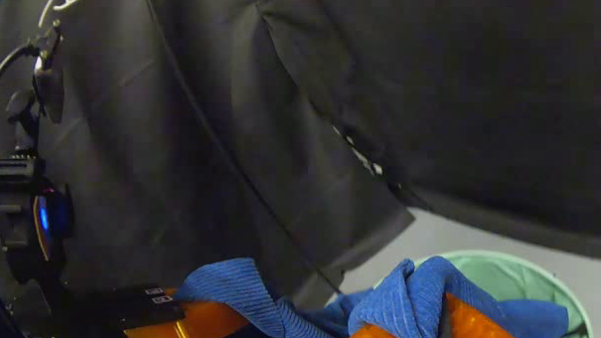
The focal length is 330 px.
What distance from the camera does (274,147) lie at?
105.2 centimetres

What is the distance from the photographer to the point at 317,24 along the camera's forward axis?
33.88 inches

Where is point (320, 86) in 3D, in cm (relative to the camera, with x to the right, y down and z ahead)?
(5.5, -31.0, 104.8)

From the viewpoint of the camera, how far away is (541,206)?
68.4 cm

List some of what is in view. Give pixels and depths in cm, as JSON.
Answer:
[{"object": "blue garment", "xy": [419, 296], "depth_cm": 12.2}]

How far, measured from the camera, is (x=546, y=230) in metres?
0.693

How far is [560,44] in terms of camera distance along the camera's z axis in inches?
15.71

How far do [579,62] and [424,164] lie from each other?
0.601 meters

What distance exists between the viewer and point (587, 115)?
439 mm

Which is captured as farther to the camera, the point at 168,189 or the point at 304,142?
the point at 304,142

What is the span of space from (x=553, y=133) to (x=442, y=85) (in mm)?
301

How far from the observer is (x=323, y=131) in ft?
3.485

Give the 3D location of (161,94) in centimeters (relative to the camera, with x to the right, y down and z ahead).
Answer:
(-39.1, -20.9, 77.9)

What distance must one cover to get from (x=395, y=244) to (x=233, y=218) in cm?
53.2

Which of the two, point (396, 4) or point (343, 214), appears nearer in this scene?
point (396, 4)

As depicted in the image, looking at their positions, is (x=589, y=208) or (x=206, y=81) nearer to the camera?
(x=589, y=208)

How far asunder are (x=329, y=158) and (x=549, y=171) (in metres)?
0.681

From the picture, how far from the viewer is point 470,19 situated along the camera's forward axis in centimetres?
51.5
